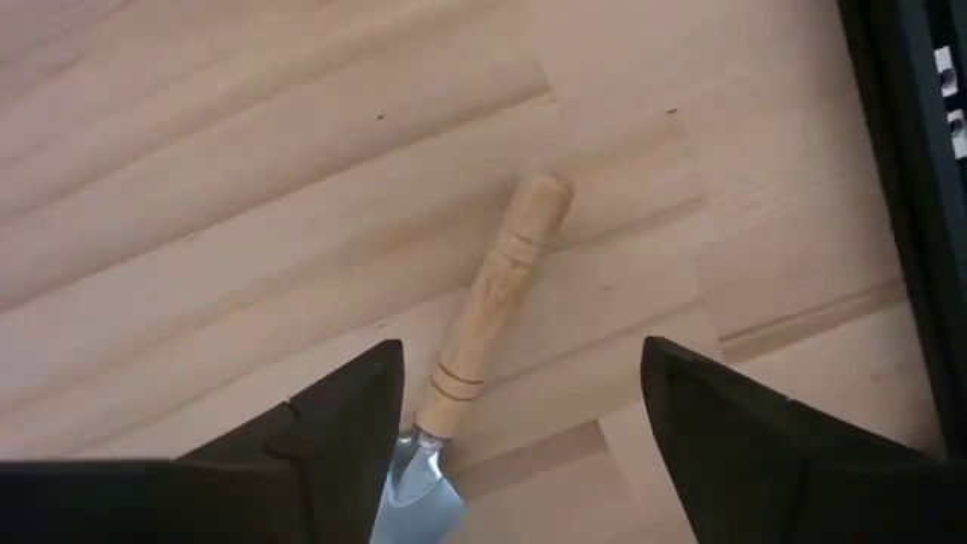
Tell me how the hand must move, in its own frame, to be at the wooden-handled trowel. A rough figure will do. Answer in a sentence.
In the end effector's own frame, reaching the wooden-handled trowel takes a move of 3 centimeters to the left, 8 centimeters down and 4 centimeters forward.
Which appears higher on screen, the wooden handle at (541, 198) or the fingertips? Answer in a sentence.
The wooden handle at (541, 198) is higher in the picture.
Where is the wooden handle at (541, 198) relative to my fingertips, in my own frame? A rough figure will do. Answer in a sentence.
Along the gripper's own axes, the wooden handle is offset from the fingertips by 1 centimeter to the right, 3 centimeters up and 4 centimeters forward.
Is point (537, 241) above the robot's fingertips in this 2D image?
Yes.
